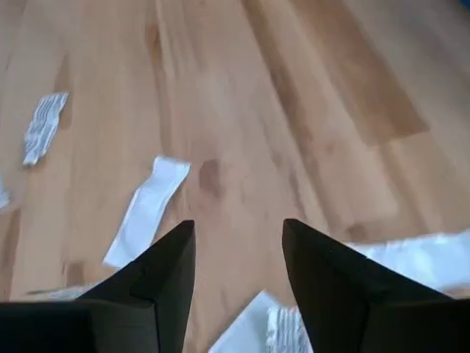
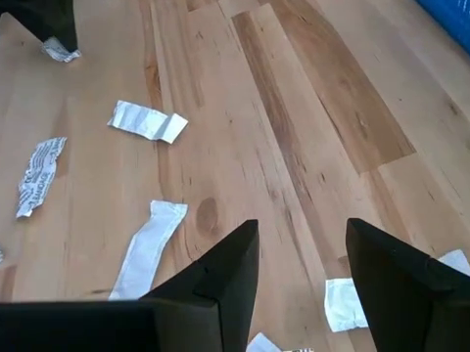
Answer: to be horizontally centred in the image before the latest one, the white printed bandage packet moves right.
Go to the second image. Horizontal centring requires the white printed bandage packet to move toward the right.
